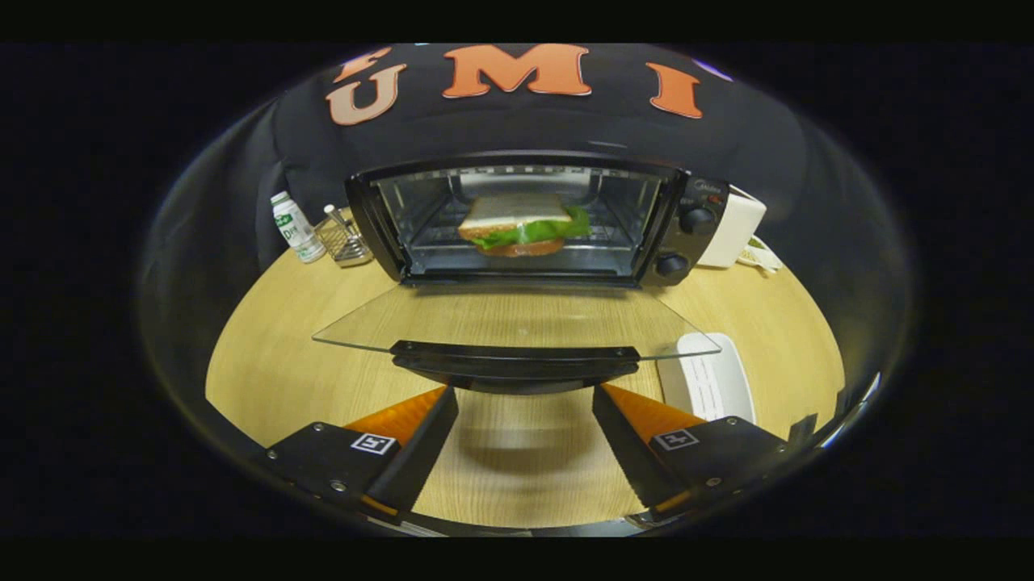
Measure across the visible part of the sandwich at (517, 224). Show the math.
Actual span ≈ 13.3 cm
Edges: (458, 227), (588, 222)
Span in the image = √((588 - 458)² + (227 - 222)²) = 130 px
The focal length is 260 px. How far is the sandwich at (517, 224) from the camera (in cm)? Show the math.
Depth = focal length × actual span / span in the image = 260 × 13.3 / 130 = 26.6 cm
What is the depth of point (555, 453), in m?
0.193
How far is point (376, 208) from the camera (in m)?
0.228
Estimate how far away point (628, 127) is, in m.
0.503
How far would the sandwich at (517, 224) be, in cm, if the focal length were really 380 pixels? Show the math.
Depth = focal length × actual span / span in the image = 380 × 13.3 / 130 = 38.9 cm
